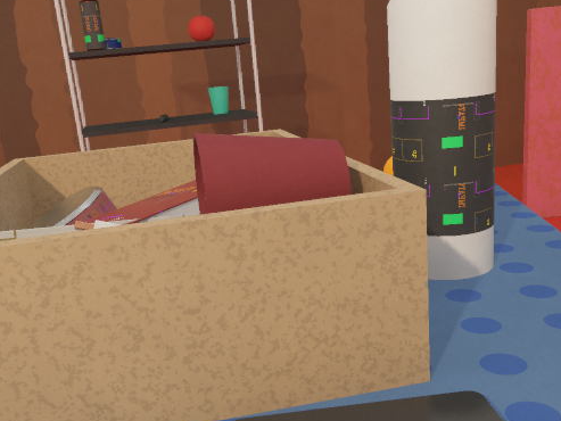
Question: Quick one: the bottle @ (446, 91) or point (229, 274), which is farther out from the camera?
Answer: The bottle @ (446, 91).

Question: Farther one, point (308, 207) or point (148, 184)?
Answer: Point (148, 184).

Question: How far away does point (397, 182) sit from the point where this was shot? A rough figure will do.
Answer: Approximately 37 centimeters.

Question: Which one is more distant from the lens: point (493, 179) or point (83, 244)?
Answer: Point (493, 179).

